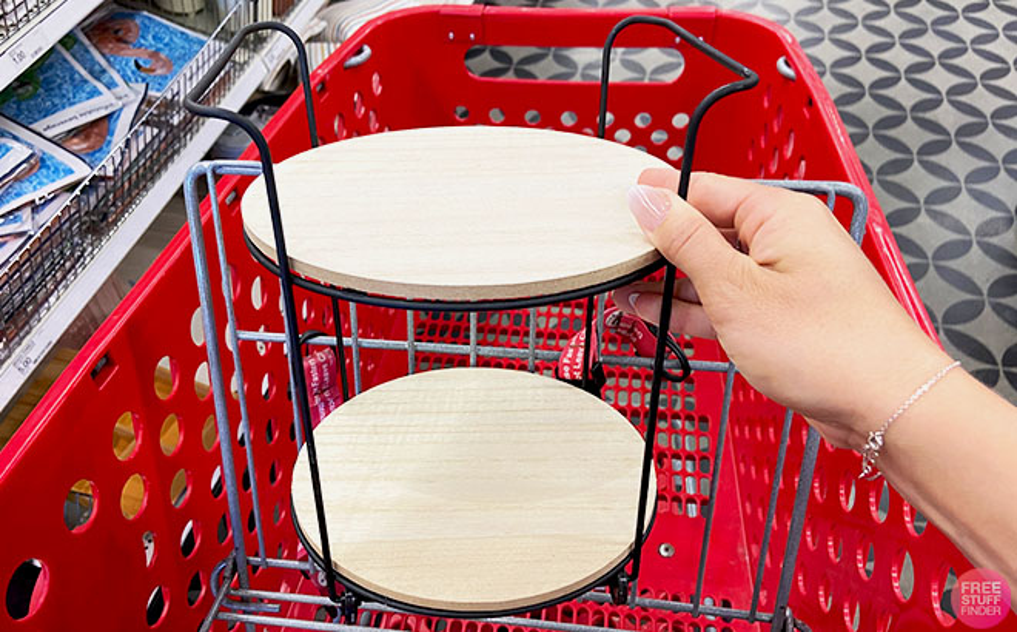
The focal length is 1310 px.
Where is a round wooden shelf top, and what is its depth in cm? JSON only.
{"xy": [458, 213], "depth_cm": 81.2}
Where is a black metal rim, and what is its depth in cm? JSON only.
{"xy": [453, 305], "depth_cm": 74.9}
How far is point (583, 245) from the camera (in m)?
0.775
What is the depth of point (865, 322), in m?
0.779
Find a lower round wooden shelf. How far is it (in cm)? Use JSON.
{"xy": [475, 489], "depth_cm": 93.4}
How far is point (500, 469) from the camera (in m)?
0.952
